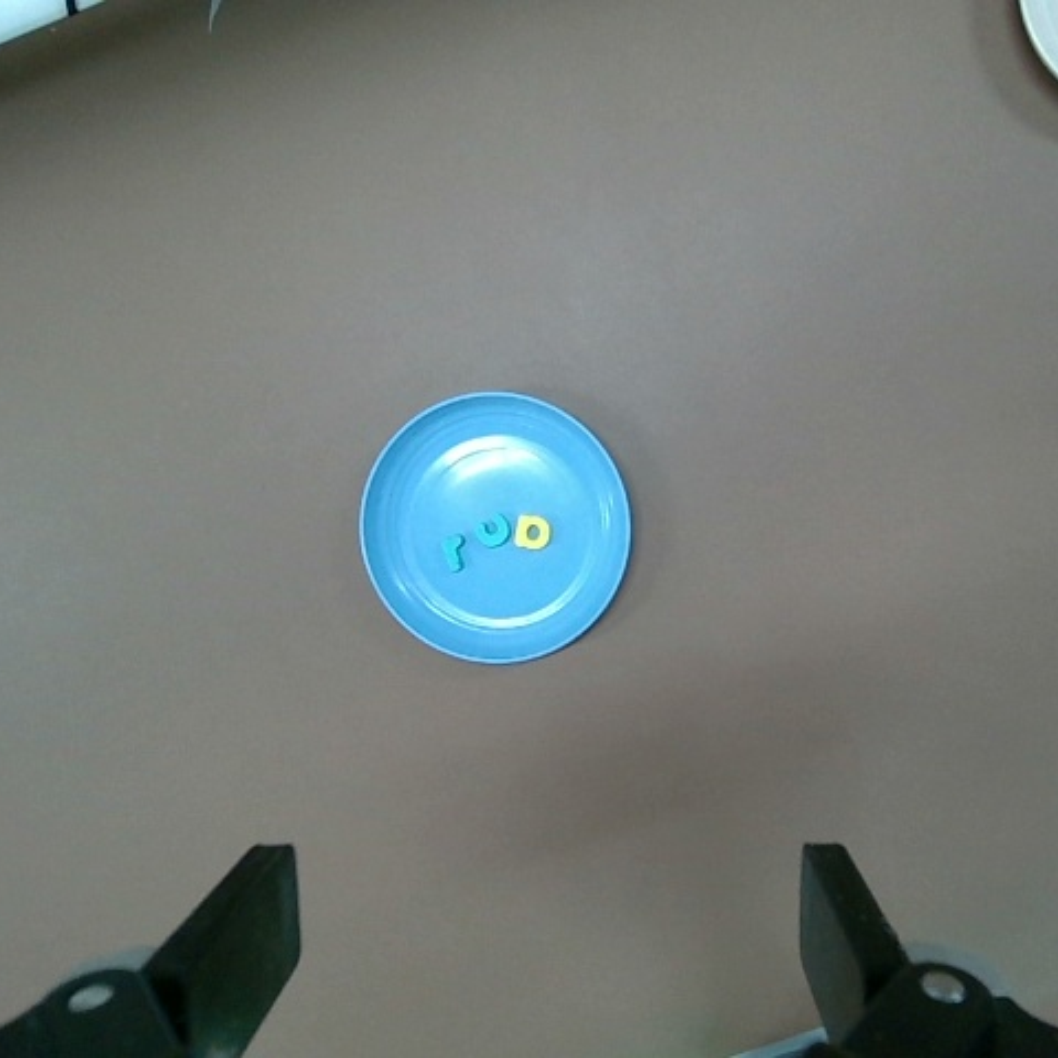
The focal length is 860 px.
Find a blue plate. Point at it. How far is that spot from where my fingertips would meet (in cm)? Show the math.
Where the fingertips would meet: pixel (553, 862), depth ~ 16.4 cm
Blue plate: pixel (494, 512), depth ~ 63.6 cm
Forward = object depth - fingertip depth = 63.6 - 16.4 = 47.2 cm
Right of the fingertips ~ -7.3 cm
Down from the fingertips ~ -8.2 cm
Total distance = sqrt(forward**2 + right**2 + down**2) = sqrt(47.2**2 + (-7.3)**2 + (-8.2)**2) = 48.5 cm
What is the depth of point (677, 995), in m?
0.677
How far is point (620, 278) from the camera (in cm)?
62.4
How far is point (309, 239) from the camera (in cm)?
62.9
